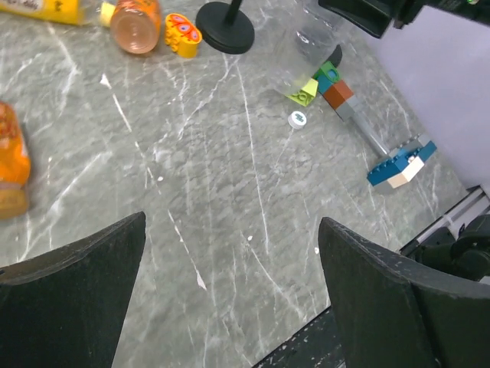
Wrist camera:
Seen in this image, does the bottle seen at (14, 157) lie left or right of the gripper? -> Left
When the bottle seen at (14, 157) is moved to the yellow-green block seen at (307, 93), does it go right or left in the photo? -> Right
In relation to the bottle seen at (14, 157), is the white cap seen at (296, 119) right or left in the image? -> Right
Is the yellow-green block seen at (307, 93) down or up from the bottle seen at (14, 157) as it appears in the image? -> Up
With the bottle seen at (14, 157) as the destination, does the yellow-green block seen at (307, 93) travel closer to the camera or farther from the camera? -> Closer
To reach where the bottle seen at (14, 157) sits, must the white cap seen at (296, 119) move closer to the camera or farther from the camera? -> Closer
